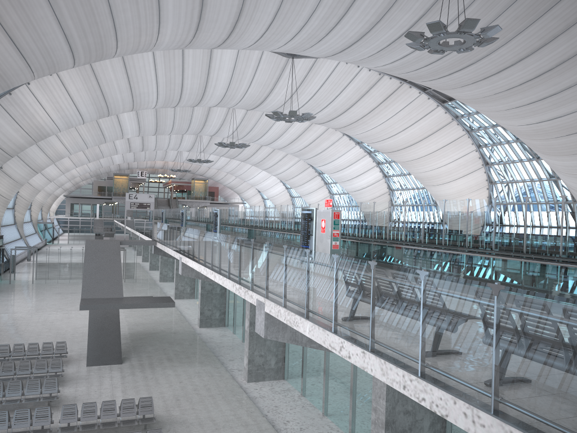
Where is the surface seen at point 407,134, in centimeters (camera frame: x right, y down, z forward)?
(1165, -805, 4906)

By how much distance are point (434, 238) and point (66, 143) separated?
50514 millimetres

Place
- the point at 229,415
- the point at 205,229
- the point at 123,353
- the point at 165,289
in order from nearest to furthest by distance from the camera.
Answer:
the point at 229,415, the point at 123,353, the point at 205,229, the point at 165,289

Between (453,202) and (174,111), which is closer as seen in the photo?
(453,202)

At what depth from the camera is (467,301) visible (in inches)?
170

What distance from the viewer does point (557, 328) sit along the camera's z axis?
3485 mm

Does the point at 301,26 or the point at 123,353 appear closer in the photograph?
the point at 123,353

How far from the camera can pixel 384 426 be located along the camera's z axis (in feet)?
34.5

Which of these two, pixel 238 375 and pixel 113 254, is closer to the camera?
pixel 238 375

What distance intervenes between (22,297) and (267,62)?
84.4 feet

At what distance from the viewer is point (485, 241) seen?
41.8ft

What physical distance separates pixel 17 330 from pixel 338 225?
20663 millimetres

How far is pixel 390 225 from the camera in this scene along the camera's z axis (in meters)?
16.9

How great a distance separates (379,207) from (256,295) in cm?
868

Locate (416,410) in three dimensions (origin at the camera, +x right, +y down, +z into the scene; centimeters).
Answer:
(275, 417, 1076)

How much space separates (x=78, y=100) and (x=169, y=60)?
7552mm

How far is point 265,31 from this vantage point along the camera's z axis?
89.6 ft

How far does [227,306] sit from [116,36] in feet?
51.6

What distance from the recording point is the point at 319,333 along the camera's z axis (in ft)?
23.6

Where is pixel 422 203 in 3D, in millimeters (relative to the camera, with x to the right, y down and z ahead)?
(4085, -387, 15255)

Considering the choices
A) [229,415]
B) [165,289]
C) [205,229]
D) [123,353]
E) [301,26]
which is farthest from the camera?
[165,289]

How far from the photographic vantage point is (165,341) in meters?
25.4

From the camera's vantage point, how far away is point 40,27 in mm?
21014
